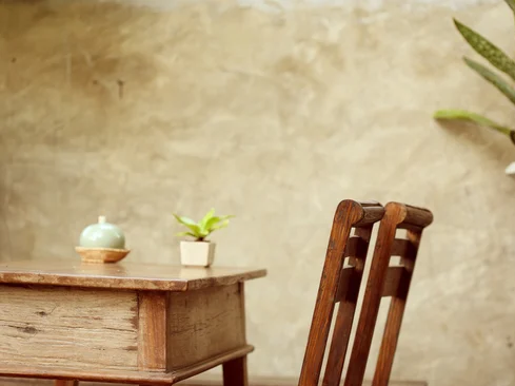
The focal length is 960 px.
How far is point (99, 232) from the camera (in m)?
3.11
